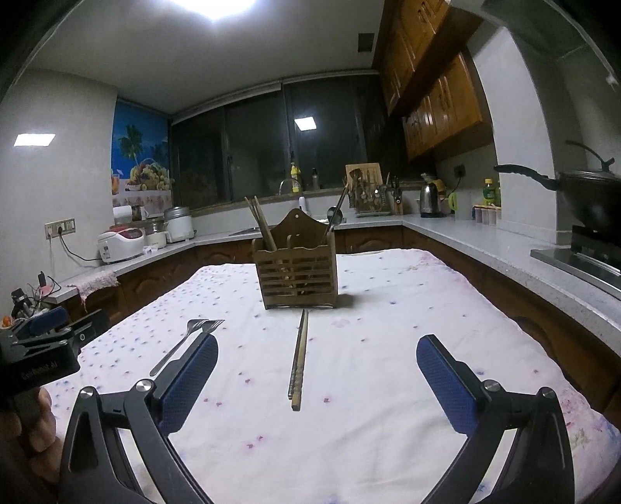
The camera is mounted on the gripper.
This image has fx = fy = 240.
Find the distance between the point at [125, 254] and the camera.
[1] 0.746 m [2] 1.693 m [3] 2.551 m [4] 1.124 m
4

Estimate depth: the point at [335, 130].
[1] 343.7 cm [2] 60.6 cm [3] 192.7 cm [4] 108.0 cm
3

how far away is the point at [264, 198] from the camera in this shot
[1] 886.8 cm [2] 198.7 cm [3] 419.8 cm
2

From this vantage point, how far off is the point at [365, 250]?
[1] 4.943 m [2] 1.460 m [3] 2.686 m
2

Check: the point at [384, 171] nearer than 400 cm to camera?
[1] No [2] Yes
2

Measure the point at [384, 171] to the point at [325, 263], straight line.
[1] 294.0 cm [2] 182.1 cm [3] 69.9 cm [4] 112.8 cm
2

